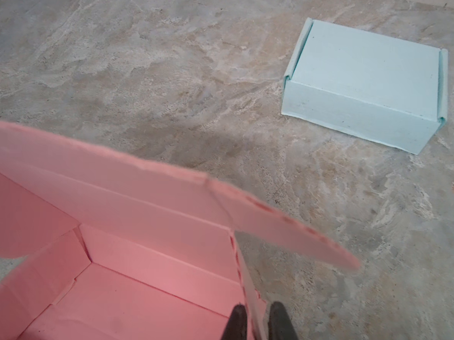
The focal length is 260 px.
- Estimate the distance from the camera to the light blue box.
- 10.2 inches.
- Is the light blue box's width under 3.8 inches? Yes or no?
- No.
